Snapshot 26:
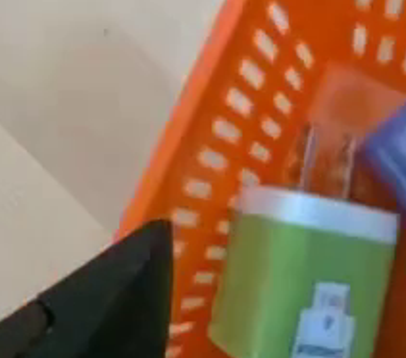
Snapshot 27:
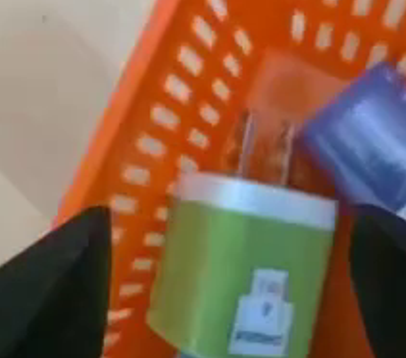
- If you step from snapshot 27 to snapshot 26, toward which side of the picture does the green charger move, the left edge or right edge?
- Right edge.
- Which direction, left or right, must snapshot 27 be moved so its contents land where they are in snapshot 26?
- Right.
